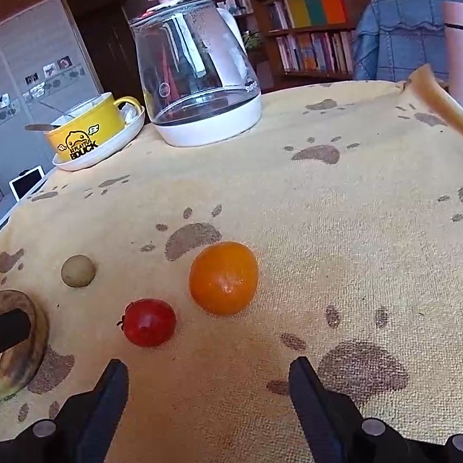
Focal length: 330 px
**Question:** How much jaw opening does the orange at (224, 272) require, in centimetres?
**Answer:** Probably around 3.7 centimetres.

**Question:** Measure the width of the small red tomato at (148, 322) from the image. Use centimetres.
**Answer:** Around 3.0 centimetres, I'd say.

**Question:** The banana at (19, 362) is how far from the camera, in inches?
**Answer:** Somewhere near 7.3 inches.

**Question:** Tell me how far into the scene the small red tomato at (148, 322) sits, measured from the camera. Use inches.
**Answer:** Approximately 6.8 inches.

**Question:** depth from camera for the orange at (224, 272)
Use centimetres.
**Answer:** The orange at (224, 272) sits about 16.8 centimetres away.

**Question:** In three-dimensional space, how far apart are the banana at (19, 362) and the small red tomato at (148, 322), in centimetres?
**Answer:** ~9.8 centimetres

